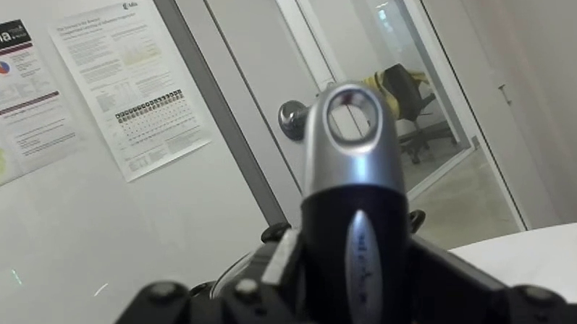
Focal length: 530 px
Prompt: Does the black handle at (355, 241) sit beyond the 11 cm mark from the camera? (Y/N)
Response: Y

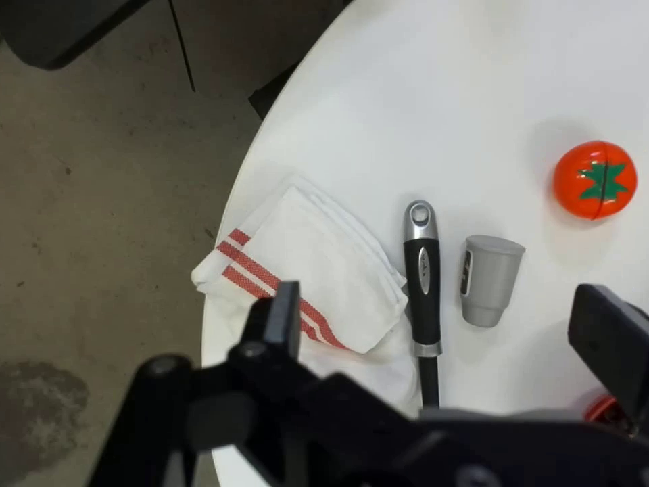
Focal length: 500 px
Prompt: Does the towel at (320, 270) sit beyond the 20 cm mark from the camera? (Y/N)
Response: Y

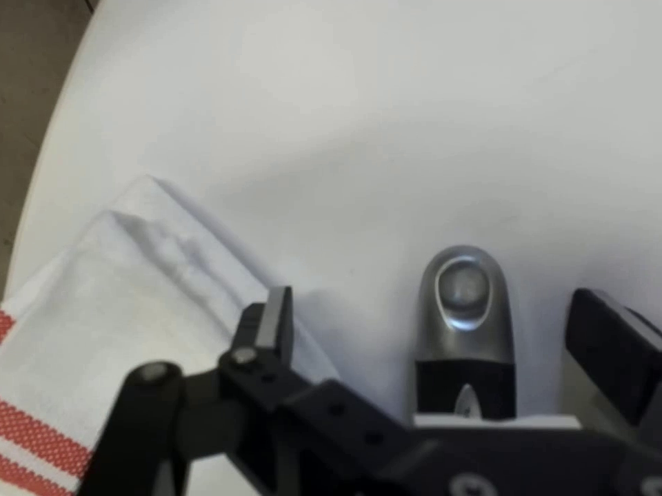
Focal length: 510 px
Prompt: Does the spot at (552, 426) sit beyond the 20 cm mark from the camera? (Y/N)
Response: N

